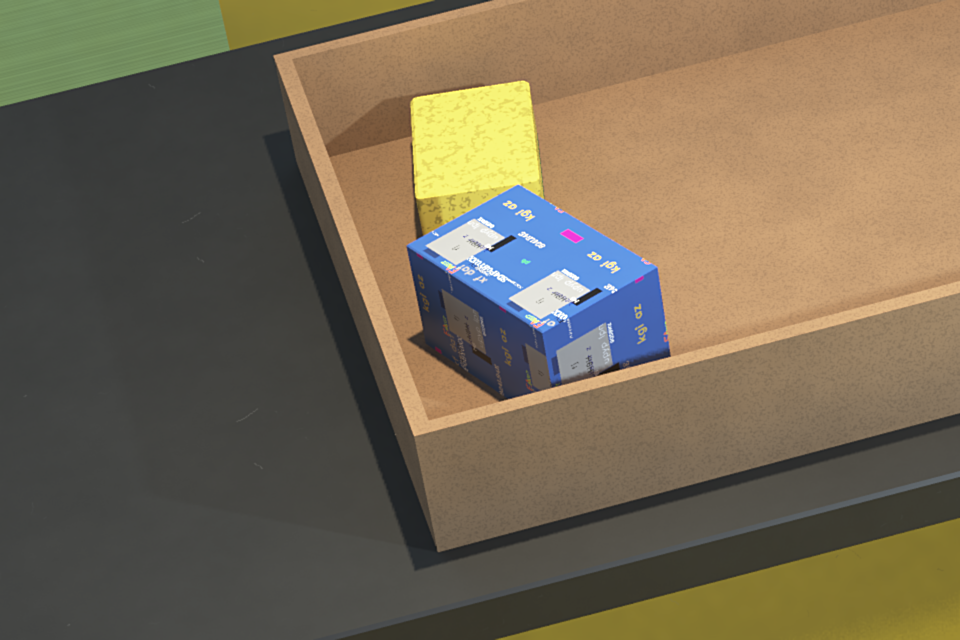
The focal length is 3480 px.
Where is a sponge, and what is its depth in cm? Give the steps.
Location: (472, 149)
Opposite edges: (414, 167), (538, 148)
Apparent size = √((538 - 414)² + (167 - 148)²) = 125 px
Physical size ≈ 7.2 cm
Distance = focal length · physical size / apparent size = 3480 · 7.2 / 125 = 200.4 cm
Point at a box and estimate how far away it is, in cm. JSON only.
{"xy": [535, 296], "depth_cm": 182.2}
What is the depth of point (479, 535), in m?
1.774
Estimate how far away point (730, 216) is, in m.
1.975
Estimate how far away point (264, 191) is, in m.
2.078
